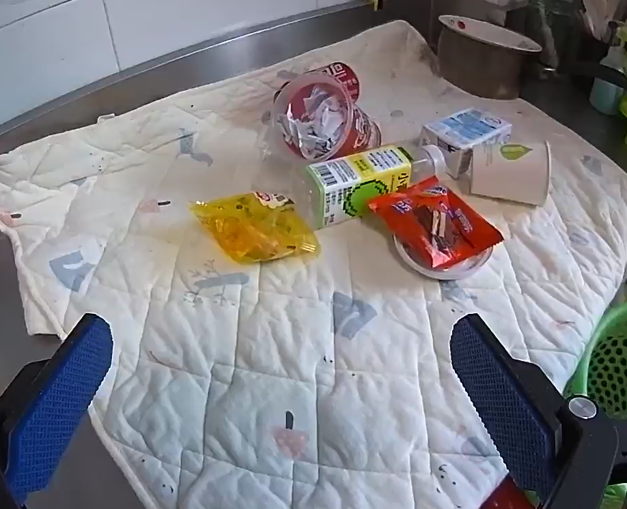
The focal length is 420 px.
Q1. Tell me which of the spot at pixel (273, 348) and the spot at pixel (472, 91) is more distant from the lens.
A) the spot at pixel (273, 348)
B) the spot at pixel (472, 91)
A1. B) the spot at pixel (472, 91)

Q2. Note to self: check how much farther the spot at pixel (199, 105) is from the camera than the spot at pixel (50, 284).
A) 0.163 m
B) 0.317 m
A2. A) 0.163 m

Q3. Figure out whether the spot at pixel (371, 493) or the spot at pixel (125, 255) is nearer the camera.
A) the spot at pixel (125, 255)
B) the spot at pixel (371, 493)
A3. B) the spot at pixel (371, 493)

Q4. What's the depth to the spot at pixel (212, 339)?
A) 0.326 m
B) 0.625 m
A4. A) 0.326 m

Q5. Find the real distance, not the image one, between the spot at pixel (472, 91) and the spot at pixel (199, 105).
A) 0.428 m
B) 0.807 m
A5. A) 0.428 m

